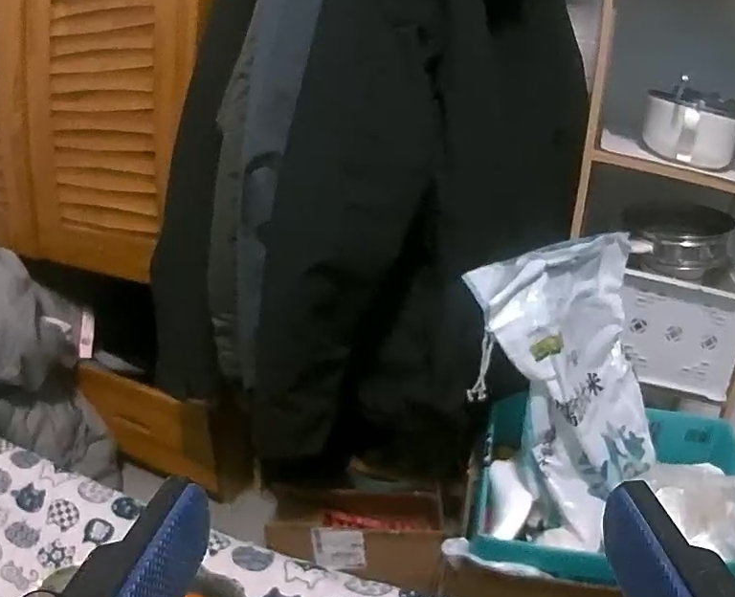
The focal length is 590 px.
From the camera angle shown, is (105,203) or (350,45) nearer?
(350,45)

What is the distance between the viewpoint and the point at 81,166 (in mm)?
859

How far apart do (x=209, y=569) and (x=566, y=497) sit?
0.392 meters

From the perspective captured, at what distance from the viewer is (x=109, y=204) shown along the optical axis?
2.832 feet

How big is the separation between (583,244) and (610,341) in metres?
0.135

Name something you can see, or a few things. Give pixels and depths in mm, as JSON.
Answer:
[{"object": "teal crate", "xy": [701, 439], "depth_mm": 721}]

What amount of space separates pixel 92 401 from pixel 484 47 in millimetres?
937

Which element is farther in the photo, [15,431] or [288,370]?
[15,431]

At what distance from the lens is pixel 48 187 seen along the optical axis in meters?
0.902

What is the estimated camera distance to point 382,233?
0.633 m

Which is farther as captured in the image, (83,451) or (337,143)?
(83,451)

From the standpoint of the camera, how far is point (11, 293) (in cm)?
86.5

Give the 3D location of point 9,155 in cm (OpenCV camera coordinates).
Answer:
(-64.9, -26.5, 90.7)

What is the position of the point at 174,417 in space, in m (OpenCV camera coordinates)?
(-0.337, 0.203, 0.977)

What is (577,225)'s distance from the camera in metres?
0.764

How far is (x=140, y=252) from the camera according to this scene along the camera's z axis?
0.868 metres

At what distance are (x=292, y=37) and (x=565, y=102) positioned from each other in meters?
0.426

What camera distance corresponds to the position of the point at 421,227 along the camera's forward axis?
2.198 feet
